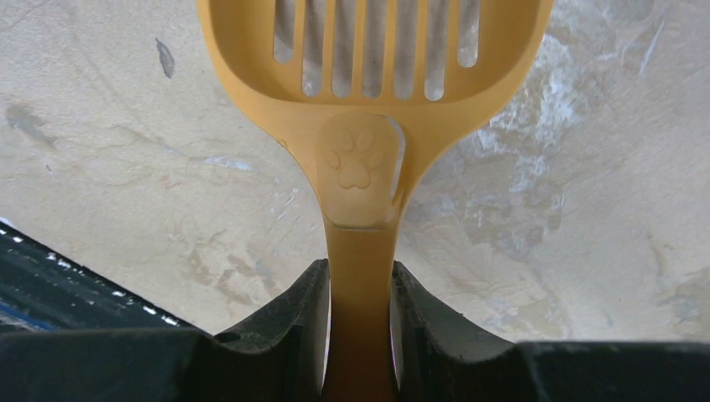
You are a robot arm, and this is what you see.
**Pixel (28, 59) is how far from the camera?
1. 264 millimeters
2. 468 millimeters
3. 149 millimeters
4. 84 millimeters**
3. 149 millimeters

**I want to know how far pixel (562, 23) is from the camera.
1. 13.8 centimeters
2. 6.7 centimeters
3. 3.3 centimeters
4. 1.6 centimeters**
1. 13.8 centimeters

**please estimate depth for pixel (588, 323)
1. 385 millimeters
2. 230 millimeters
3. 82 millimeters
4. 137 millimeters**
2. 230 millimeters

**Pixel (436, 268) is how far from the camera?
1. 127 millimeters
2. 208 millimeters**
2. 208 millimeters

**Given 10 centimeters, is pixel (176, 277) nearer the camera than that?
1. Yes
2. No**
2. No

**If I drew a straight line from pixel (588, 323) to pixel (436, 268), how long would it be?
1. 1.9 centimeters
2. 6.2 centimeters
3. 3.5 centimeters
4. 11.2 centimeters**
4. 11.2 centimeters

